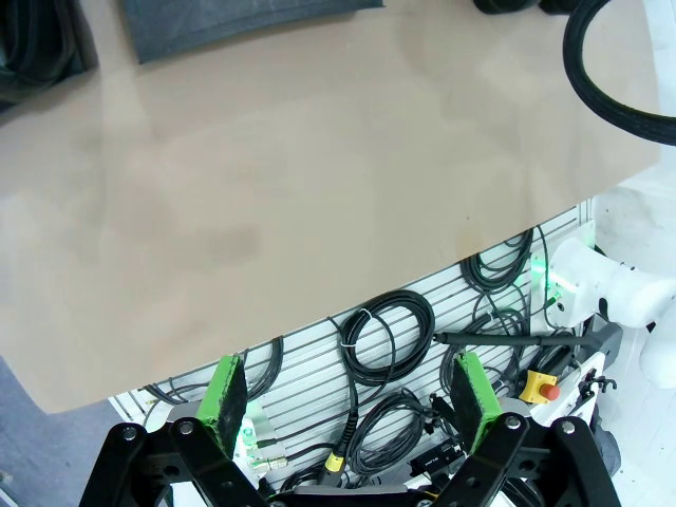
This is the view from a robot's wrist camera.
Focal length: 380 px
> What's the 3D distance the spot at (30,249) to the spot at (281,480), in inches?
The estimated distance from the spot at (281,480) to the spot at (30,249) is 25.4 inches.
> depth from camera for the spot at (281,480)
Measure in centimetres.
Relative to the camera, the spot at (281,480) sits at a depth of 69.3 centimetres.
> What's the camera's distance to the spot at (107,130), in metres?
Relative to the camera, the spot at (107,130) sits at a depth of 0.297 metres.
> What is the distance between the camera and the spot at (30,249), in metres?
The camera is separated from the spot at (30,249) by 0.299 metres.
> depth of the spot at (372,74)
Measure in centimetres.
The spot at (372,74) has a depth from the camera of 36.4 centimetres.
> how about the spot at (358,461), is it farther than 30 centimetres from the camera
yes
